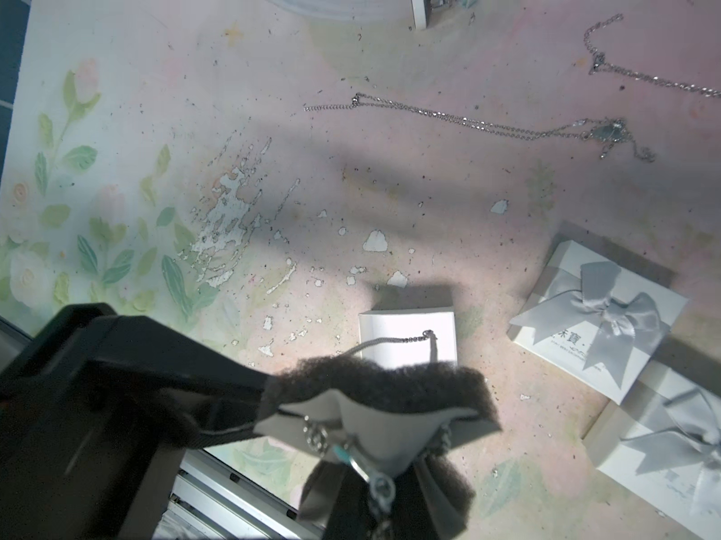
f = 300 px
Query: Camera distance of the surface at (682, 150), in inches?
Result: around 7.8 inches
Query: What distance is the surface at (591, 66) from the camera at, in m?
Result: around 0.213 metres
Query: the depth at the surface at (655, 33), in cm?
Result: around 20.2 centimetres
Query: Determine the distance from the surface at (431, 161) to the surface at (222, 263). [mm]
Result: around 214 millimetres
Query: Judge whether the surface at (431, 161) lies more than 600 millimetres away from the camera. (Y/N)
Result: N
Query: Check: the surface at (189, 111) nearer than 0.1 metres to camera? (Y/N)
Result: N
